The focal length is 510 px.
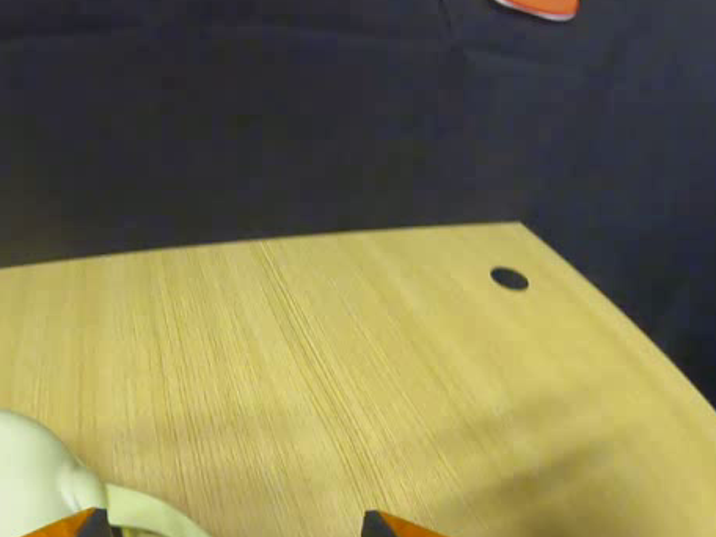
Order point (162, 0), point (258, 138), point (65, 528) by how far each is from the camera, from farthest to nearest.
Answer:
point (258, 138) → point (162, 0) → point (65, 528)

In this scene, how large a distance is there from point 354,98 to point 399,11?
12.1 centimetres

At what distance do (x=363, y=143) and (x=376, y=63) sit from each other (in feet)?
0.347

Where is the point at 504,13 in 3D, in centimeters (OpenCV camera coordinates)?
(17.1, -30.1, 45.3)

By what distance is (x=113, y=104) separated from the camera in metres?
0.421

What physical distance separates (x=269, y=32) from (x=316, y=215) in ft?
0.818

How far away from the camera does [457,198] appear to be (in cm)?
62.1

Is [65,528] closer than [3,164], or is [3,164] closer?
[65,528]

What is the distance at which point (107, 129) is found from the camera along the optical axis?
1.423 feet

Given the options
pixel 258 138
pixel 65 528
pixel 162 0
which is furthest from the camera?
pixel 258 138

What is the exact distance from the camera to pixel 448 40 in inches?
18.81

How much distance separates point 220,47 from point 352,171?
8.67 inches

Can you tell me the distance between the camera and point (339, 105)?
0.514 m

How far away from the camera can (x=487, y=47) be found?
1.573ft

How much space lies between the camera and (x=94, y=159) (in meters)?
0.448

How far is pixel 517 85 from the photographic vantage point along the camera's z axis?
0.514 meters

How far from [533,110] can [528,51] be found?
82 mm

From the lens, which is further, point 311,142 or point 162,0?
point 311,142

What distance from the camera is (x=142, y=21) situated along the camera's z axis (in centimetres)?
36.4

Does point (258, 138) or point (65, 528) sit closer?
point (65, 528)

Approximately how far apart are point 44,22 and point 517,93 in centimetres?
48.0

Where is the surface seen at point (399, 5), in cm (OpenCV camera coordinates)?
(6.0, -30.6, 45.5)

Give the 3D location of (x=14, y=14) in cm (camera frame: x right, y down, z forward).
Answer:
(-26.8, -26.0, 30.3)
